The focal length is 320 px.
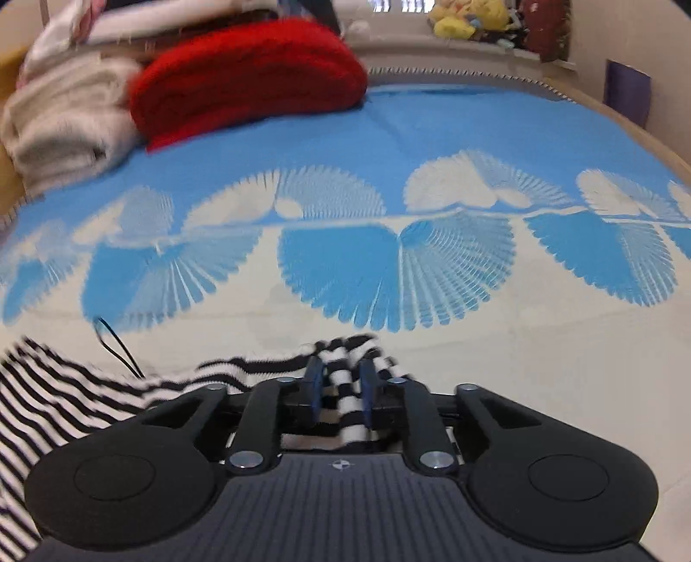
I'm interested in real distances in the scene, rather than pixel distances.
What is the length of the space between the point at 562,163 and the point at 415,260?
1.314ft

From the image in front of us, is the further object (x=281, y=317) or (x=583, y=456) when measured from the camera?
(x=281, y=317)

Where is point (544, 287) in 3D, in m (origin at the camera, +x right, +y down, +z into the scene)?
(0.197, -0.003, 0.273)

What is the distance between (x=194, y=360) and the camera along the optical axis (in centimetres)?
26.1

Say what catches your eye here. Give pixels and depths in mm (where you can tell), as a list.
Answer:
- garment (64, 389)
- bedspread (539, 346): 231 mm

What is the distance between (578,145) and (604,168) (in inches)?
4.00

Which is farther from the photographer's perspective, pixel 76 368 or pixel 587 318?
pixel 587 318

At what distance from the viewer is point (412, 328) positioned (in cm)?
26.1

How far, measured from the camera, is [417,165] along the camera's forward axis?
45.3cm

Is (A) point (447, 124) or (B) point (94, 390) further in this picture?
(A) point (447, 124)

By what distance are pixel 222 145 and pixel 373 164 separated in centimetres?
35.7

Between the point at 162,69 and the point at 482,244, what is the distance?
2.453 feet

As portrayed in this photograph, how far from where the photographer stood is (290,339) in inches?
10.51

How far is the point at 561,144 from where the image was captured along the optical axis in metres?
0.512

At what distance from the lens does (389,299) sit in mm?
286

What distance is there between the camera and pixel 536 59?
0.895m

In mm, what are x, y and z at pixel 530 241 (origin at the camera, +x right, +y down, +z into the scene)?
(211, -55, 319)

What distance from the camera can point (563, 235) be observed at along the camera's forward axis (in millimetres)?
320
